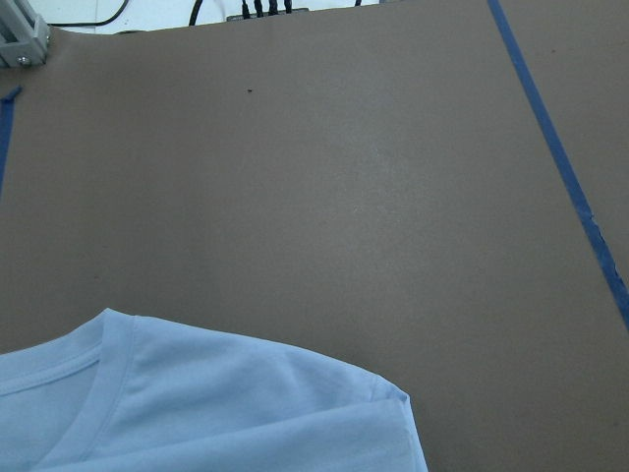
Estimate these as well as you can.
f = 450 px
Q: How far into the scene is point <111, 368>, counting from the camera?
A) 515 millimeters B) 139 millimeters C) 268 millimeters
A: C
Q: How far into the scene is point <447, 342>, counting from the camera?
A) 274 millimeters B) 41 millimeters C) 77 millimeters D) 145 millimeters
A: A
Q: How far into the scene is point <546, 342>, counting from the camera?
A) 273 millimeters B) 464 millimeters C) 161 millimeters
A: A
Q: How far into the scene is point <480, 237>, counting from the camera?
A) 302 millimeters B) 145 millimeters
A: A
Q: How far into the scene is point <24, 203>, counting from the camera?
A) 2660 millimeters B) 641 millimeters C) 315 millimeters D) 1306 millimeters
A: C
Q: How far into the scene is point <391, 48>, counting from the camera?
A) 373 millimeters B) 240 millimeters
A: A
